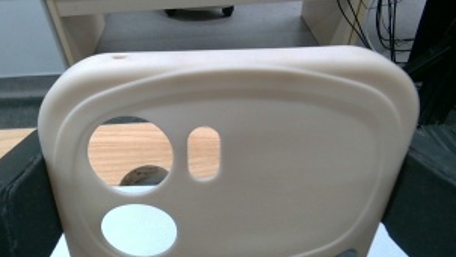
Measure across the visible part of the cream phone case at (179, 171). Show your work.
Real size ≈ 8.1 cm
Opposite edges: (49, 171), (397, 171)
Apparent size = 397 - 49 = 348 px
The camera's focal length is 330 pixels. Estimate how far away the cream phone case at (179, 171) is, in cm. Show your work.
Depth = focal length * real size / apparent size = 330 * 8.1 / 348 = 7.7 cm
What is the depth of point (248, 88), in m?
0.066
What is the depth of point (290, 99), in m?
0.067
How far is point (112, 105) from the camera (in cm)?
6.8
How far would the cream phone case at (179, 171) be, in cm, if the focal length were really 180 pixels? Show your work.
Depth = focal length * real size / apparent size = 180 * 8.1 / 348 = 4.2 cm
